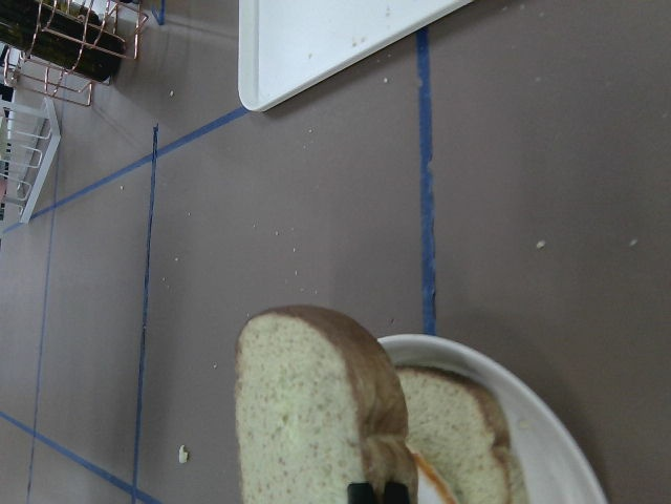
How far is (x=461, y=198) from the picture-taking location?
0.968 ft

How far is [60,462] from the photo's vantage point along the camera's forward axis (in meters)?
0.729

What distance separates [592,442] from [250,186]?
338 mm

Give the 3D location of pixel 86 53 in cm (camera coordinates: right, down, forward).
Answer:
(-35.7, -28.1, 69.0)

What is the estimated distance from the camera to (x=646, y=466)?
21.5 centimetres

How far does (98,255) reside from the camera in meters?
0.707

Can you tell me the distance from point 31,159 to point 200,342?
0.769 meters

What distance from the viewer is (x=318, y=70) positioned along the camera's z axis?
389 mm

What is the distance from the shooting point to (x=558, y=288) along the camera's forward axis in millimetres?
250

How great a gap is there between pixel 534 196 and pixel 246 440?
0.630ft

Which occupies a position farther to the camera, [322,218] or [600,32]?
[322,218]

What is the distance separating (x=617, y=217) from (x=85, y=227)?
0.742 meters

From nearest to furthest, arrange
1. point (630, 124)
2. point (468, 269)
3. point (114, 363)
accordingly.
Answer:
point (630, 124), point (468, 269), point (114, 363)

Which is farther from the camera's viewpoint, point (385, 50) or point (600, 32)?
point (385, 50)

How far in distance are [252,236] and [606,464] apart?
318mm

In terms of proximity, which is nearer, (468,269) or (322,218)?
(468,269)

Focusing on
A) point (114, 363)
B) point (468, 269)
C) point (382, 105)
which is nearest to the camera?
point (468, 269)

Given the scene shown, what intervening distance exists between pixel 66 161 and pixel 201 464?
2.112ft

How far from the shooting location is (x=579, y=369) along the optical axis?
0.239 m

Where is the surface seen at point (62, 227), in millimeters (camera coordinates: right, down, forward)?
(-474, -40, 837)

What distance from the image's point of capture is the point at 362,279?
0.344 m

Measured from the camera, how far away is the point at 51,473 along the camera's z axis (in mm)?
749

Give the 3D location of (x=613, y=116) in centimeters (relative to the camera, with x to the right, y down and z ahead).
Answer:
(13.7, -6.7, 24.0)
